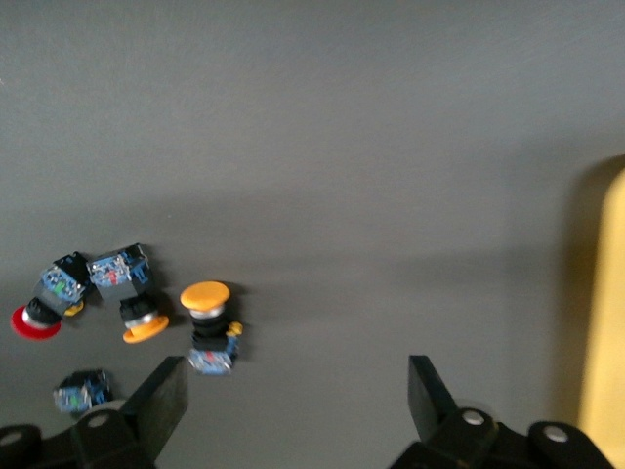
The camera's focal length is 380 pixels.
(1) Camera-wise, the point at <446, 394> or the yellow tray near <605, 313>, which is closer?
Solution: The point at <446, 394>.
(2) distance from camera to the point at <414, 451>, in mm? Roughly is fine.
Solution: Approximately 84 millimetres.
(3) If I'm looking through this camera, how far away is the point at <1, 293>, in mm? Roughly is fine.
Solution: Approximately 358 millimetres.
